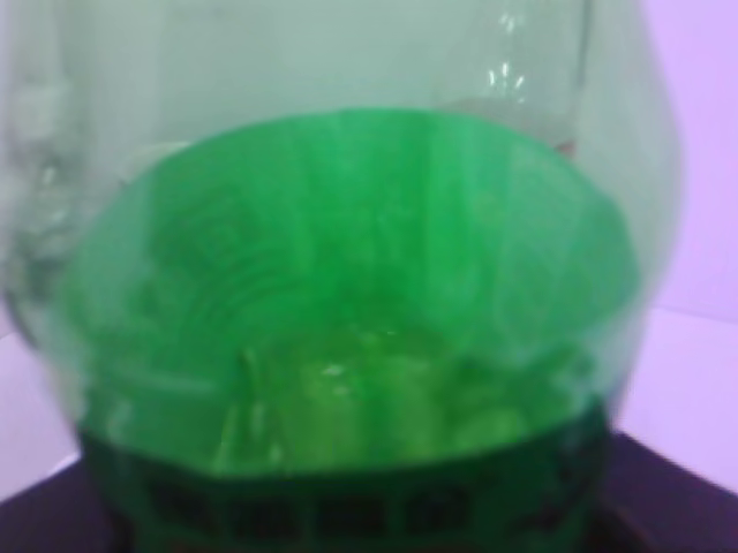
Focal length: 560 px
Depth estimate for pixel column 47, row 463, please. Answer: 33.5 cm
